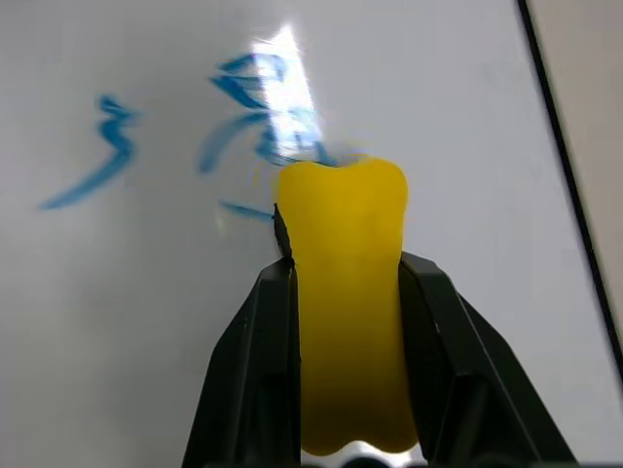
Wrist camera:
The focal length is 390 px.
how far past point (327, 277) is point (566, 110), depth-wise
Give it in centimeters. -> 4.0
